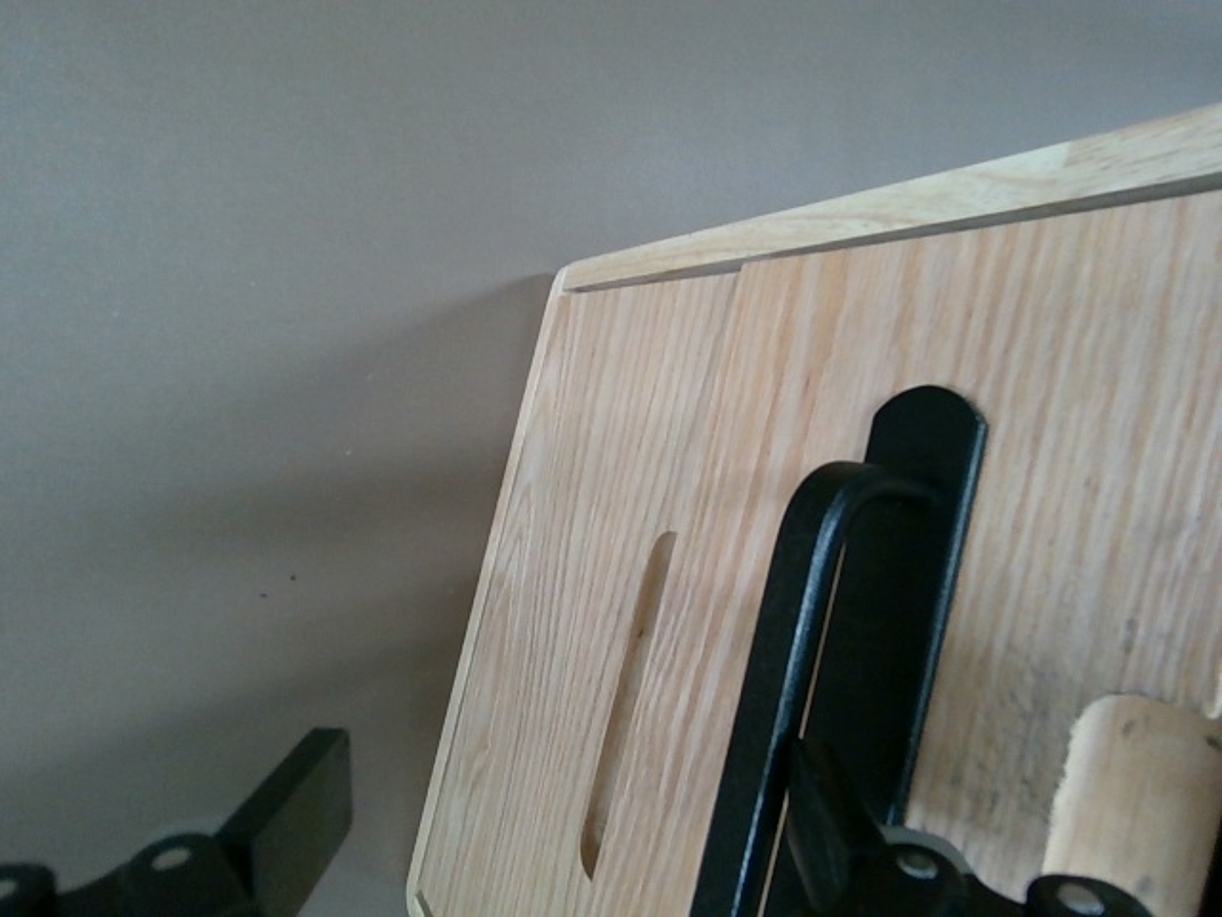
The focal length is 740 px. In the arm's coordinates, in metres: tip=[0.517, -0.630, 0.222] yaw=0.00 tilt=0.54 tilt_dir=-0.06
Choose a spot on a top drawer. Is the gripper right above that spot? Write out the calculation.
Top drawer: at (1070, 440)
Where the gripper would land: (351, 507)
Gap right in the image ≈ 0.079 m
Gap up in the image ≈ 0.060 m
Image right, in the arm's axes = (cos(yaw), sin(yaw)) = (cos(0.00), sin(0.00)) = (1.000, 0.000)
Image up, in the arm's axes = (-sin(yaw), cos(yaw)) = (0.000, 1.000)
Move = gap right * image right + gap up * image up = 0.079 * (1.000, 0.000) + 0.060 * (0.000, 1.000) = (0.079, 0.060) m
New position = tip + move = (0.517, -0.630) + (0.079, 0.060) = (0.596, -0.570) m
Distance to move = sqrt(0.079^2 + 0.060^2) = 0.099 m
Lined up (within 0.02 m)? 0.099 >= 0.02, so no
